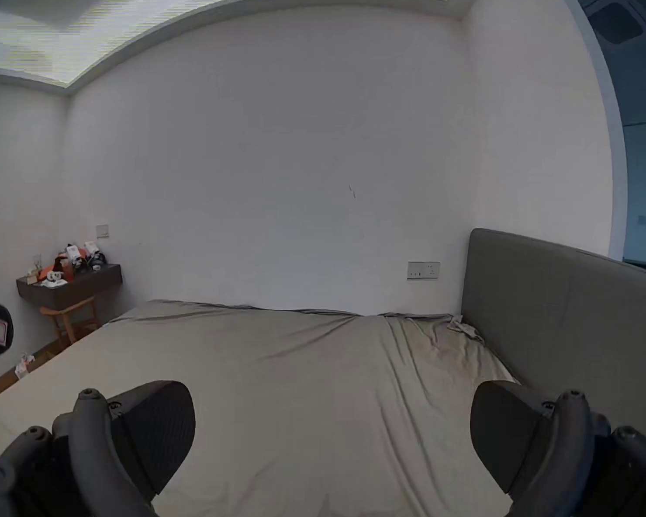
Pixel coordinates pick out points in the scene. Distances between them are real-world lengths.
**Calculate the distance from pixel (419, 236) to pixel (142, 112).**
approx 75.6 inches

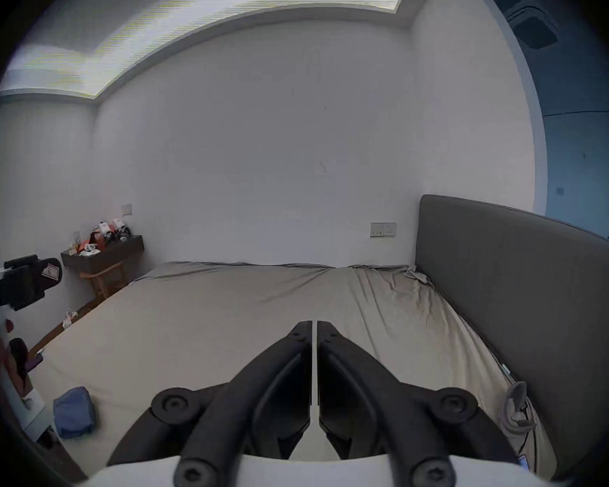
**Calculate the distance from pixel (282, 234) to pixel (339, 117).**
approx 33.5 inches

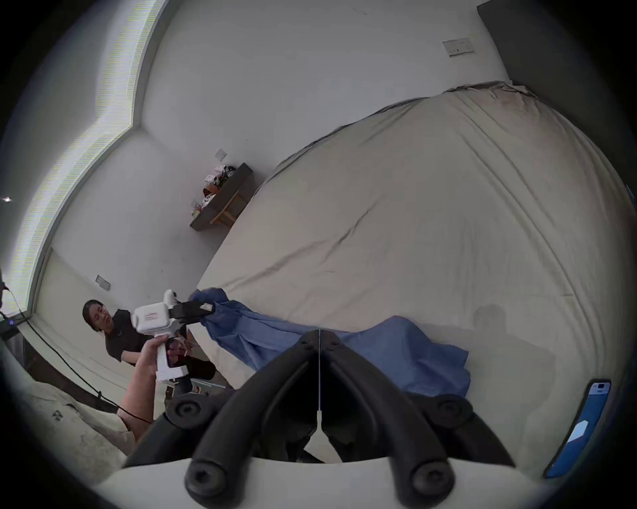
**Calculate the distance from pixel (236, 319) to pixel (239, 225).**
approx 35.6 inches

